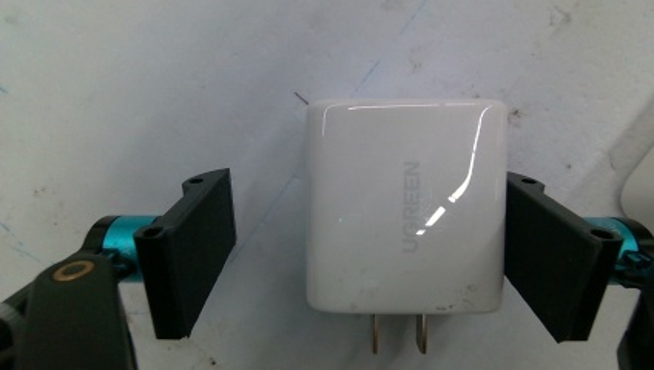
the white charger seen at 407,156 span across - 4 cm
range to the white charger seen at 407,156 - 8 cm
